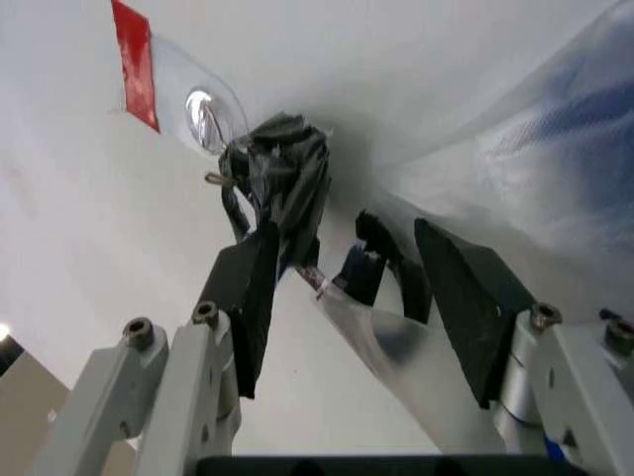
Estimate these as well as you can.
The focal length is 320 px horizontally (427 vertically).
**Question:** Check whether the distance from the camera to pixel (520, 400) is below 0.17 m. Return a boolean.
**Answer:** true

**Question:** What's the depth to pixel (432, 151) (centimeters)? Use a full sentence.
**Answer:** The estimated depth of pixel (432, 151) from the camera is 12.6 cm.

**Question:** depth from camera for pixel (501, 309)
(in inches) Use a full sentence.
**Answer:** The distance from the camera to pixel (501, 309) is 3.2 in.

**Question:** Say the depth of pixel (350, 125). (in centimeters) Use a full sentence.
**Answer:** The distance from the camera to pixel (350, 125) is 13.7 cm.

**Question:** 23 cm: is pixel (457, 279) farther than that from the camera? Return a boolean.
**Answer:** false

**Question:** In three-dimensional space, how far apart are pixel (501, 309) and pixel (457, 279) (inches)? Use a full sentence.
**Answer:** In the real scene, pixel (501, 309) and pixel (457, 279) are separated by 0.8 in, point to point.

